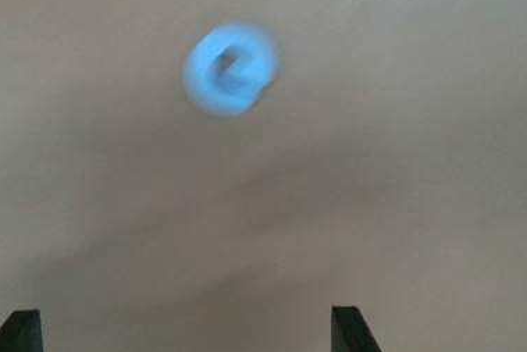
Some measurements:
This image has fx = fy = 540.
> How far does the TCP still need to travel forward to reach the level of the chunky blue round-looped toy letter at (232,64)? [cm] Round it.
6 cm
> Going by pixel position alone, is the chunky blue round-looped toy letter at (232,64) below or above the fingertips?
above
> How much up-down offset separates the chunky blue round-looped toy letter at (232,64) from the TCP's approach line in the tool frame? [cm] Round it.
8 cm up
